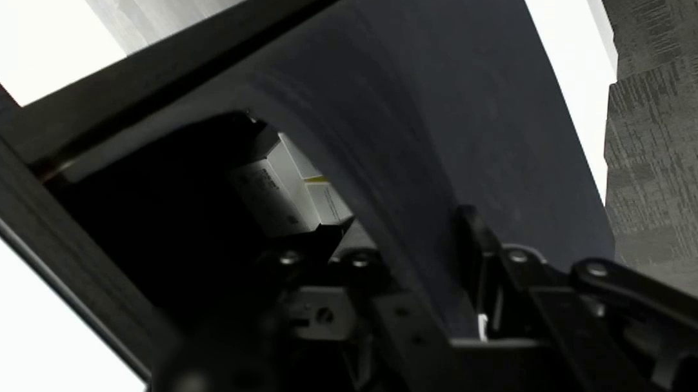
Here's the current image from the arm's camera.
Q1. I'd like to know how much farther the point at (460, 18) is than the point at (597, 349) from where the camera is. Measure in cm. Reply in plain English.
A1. I'd say 15.7 cm.

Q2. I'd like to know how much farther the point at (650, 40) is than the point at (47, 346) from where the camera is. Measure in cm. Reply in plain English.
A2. I'd say 101.8 cm.

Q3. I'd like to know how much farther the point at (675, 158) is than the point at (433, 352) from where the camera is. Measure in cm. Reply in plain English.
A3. I'd say 121.7 cm.

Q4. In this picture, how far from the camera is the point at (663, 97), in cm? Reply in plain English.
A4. Around 122.5 cm.

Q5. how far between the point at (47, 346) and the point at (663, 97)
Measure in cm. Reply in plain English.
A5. Straight line: 144.4 cm.

